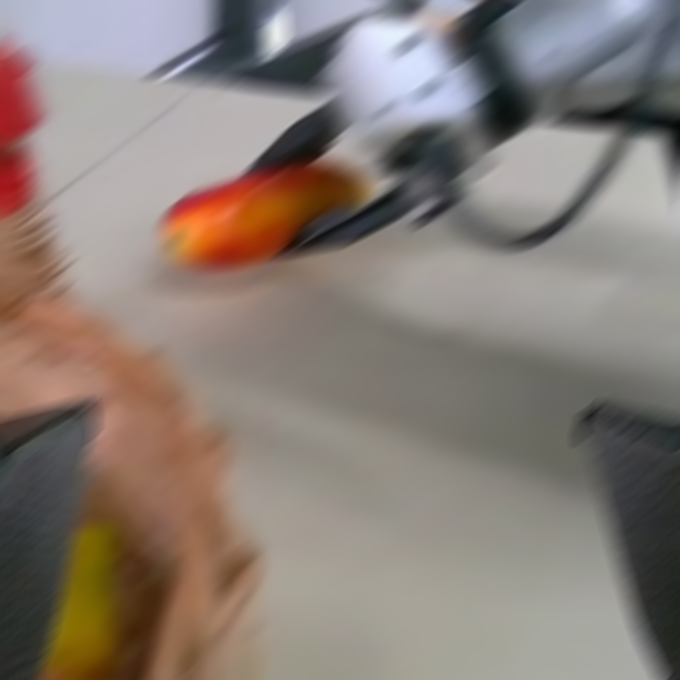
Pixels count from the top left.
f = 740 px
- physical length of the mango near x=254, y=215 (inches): 4.2
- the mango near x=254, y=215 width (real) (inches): 1.7
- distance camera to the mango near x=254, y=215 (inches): 13.9
